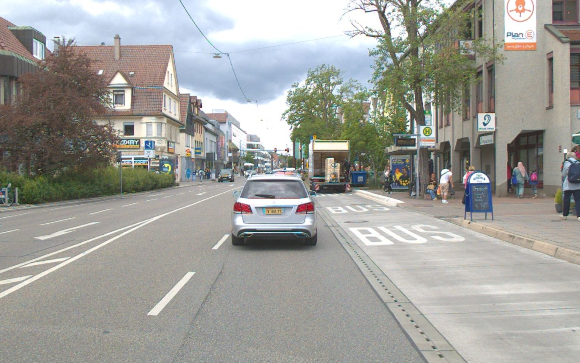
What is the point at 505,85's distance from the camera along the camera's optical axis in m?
29.2

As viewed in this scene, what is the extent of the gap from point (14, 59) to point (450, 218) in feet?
96.2

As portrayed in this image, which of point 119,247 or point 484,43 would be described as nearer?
point 119,247

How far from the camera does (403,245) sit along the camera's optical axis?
12622 mm

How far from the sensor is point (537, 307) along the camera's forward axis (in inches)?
266

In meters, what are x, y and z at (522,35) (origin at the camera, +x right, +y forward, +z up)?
(11.08, 29.19, 6.62)

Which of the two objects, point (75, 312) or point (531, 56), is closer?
point (75, 312)

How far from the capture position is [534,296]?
7.36m

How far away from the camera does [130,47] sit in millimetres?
71012

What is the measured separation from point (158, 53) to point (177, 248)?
200 feet

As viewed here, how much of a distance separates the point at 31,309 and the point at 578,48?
89.6 ft

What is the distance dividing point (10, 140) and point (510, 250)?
31.6 m

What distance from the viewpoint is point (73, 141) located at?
3151cm

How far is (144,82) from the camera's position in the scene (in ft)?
218

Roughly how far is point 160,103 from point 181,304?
197 feet

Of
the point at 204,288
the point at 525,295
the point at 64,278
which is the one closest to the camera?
the point at 525,295

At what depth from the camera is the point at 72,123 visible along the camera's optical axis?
3256 centimetres

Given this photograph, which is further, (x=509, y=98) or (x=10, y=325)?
(x=509, y=98)

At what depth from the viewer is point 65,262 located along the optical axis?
10.2m

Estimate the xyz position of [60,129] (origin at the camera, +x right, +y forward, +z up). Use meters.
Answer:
(-12.24, 32.24, 2.62)

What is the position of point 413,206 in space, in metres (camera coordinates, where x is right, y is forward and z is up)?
(4.84, 23.99, -0.93)

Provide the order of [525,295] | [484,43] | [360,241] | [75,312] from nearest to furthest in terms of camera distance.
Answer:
[75,312] < [525,295] < [360,241] < [484,43]

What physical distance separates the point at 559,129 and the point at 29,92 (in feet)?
88.3
